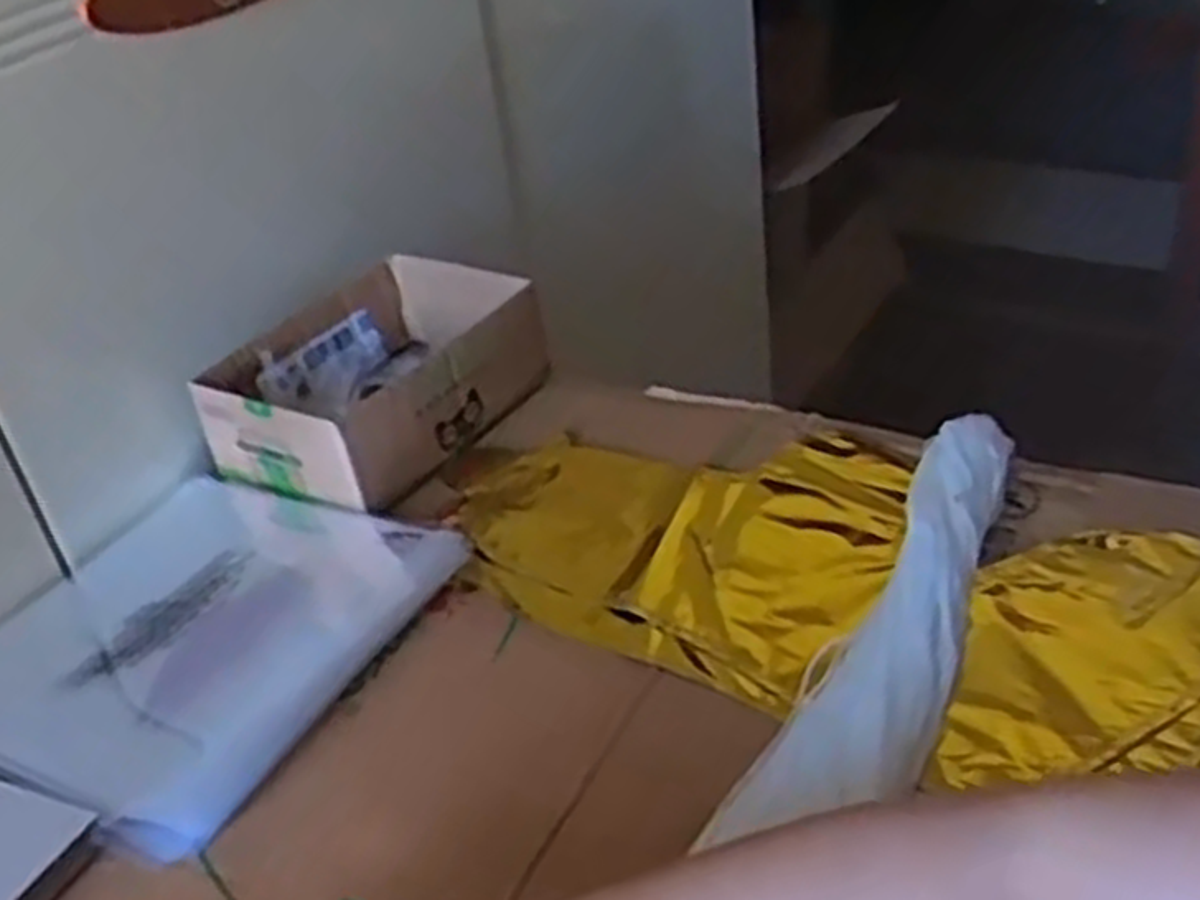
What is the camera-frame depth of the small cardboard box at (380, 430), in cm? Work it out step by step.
Edges: (219, 474), (532, 283)
Real size parallel to the image plane ≈ 23.6 cm
Size in pixels = √((532 − 219)² + (474 − 283)²) = 367 px
Focal length ≈ 1250 px
Distance from the camera = focal length × real size ÷ size in pixels = 1250 × 23.6 ÷ 367 = 80.4 cm
